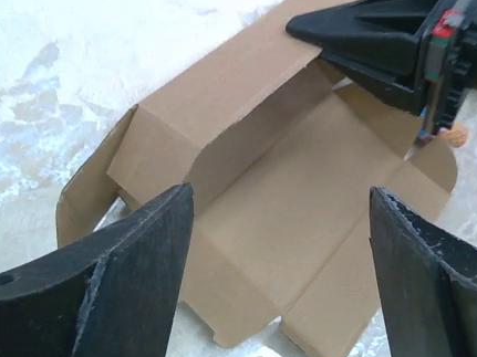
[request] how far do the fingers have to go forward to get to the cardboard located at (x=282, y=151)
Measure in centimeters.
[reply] about 13.3 centimeters
